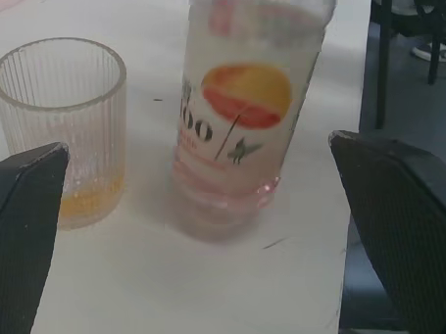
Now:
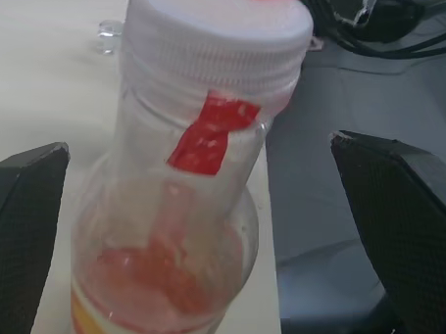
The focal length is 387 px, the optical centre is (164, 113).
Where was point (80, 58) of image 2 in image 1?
hidden
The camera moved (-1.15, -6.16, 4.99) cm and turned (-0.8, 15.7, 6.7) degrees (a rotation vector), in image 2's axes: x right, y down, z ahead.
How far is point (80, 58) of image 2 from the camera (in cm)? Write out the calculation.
Same point in image 1: hidden, so can't triangulate
Depth by eye ≈ 39.9 cm
